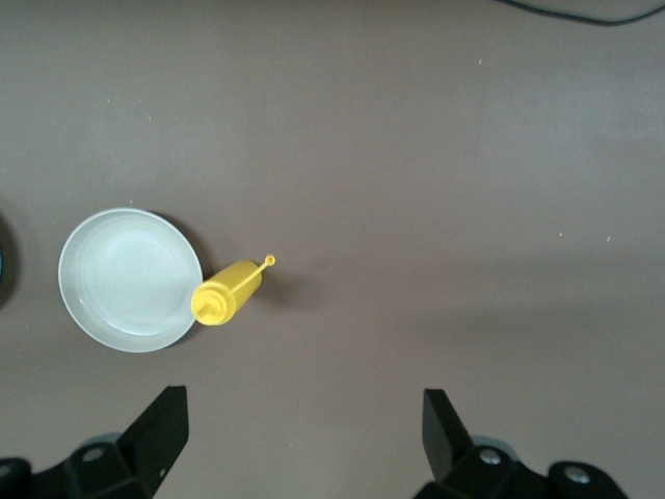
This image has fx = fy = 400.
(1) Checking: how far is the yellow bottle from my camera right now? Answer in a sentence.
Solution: It's roughly 40.8 centimeters from the lens.
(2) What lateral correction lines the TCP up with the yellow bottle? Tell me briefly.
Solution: Estimate: 10.3 centimeters left.
